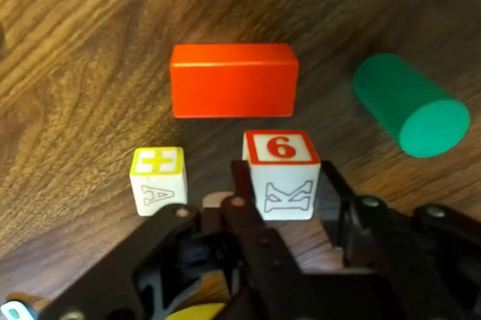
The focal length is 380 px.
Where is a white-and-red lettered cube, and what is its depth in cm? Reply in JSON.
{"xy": [281, 156], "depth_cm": 16.2}
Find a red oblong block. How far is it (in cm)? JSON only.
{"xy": [233, 78], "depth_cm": 17.7}
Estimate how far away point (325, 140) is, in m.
0.23
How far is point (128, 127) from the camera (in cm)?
22.5
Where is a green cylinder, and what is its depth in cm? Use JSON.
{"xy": [423, 117], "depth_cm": 15.6}
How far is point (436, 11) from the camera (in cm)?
19.1
